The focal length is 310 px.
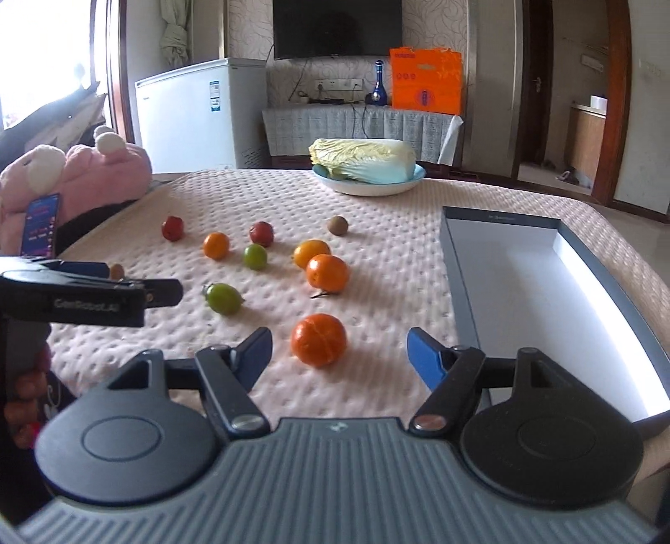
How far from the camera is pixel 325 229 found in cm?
40.5

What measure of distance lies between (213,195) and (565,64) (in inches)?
147.40

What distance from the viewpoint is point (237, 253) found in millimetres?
355

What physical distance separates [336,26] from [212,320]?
2.173m

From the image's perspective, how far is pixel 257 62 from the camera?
178.7 cm

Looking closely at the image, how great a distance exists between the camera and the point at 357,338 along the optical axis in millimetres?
239

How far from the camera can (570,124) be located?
2.499m

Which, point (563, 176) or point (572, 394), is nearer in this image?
point (572, 394)

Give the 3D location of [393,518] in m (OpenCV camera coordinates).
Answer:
(0.008, 0.039, 0.033)

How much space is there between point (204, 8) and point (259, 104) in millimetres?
1152

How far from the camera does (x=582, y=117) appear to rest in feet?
7.334

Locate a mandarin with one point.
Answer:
(319, 340)

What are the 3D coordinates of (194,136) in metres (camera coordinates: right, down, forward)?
(-0.941, -0.778, 1.750)

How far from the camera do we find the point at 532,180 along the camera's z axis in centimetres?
224.8

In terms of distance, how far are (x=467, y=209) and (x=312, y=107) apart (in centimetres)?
166.4

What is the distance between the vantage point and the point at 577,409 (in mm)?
49

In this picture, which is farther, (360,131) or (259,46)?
(259,46)

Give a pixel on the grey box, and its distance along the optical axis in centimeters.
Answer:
(457,260), 25.5 centimeters

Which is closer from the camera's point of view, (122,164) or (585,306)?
(585,306)
